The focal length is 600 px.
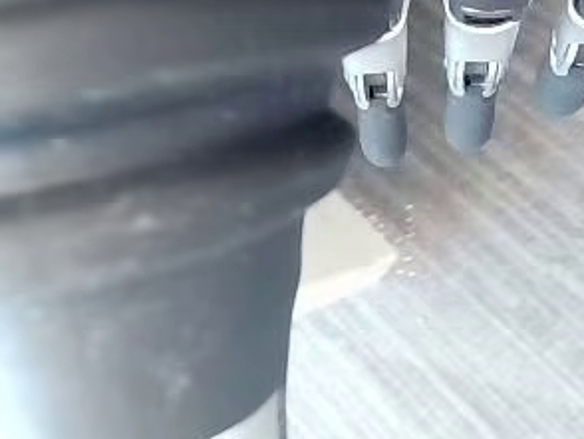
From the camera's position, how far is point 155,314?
63mm

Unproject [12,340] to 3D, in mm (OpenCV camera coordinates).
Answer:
(-28, 12, 62)

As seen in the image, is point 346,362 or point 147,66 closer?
point 147,66

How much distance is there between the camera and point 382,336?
0.71 m

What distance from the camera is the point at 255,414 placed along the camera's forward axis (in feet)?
0.23

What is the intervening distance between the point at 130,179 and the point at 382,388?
27.82 inches

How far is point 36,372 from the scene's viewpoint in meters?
0.06

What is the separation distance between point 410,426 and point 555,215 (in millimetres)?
313

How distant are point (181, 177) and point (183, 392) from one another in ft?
0.08

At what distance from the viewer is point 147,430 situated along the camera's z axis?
66mm

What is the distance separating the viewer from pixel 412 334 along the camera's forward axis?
685mm

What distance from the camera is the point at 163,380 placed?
6.5 cm

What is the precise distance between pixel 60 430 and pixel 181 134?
0.03 metres

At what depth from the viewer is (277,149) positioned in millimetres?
71

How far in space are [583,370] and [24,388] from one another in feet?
2.05

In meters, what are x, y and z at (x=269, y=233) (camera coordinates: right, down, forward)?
(-0.003, 0.002, 0.071)

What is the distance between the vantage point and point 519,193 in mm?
576

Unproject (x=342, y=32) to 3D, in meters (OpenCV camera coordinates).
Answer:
(0.006, -0.023, 0.072)
